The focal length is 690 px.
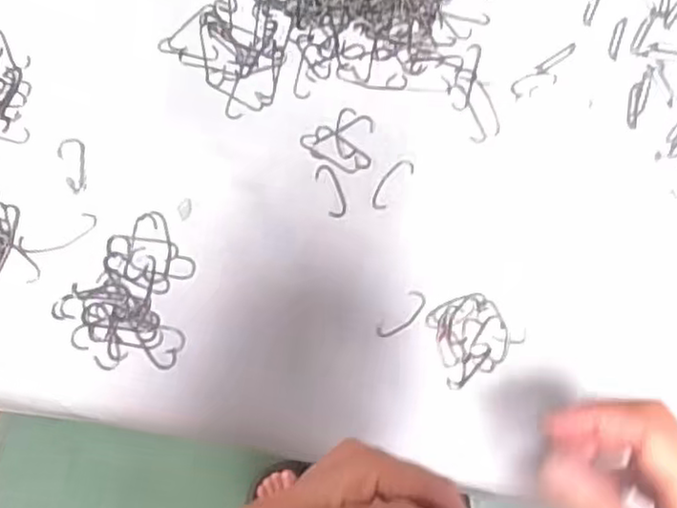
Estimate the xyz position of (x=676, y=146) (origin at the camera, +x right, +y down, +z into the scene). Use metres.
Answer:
(0.216, -0.068, 0.442)

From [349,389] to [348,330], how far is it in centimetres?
3.5

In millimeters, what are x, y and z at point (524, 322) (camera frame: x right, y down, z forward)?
(114, 42, 425)

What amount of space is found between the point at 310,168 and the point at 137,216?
112 millimetres

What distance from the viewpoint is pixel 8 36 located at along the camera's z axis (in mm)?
458

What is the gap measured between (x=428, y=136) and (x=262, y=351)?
172 mm

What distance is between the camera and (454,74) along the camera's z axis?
0.452 meters

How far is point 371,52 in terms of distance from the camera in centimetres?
45.5

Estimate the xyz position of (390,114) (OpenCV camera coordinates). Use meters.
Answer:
(0.033, -0.090, 0.448)

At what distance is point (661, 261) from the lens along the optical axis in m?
0.433

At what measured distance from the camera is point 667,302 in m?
0.432

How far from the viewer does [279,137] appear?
44.4 centimetres

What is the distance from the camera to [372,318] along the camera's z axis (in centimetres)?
42.4

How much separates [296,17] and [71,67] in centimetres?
15.0

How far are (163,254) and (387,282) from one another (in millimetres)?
140

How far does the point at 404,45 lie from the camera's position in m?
0.455

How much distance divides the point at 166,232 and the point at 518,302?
0.222 m

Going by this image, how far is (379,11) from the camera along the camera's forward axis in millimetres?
455
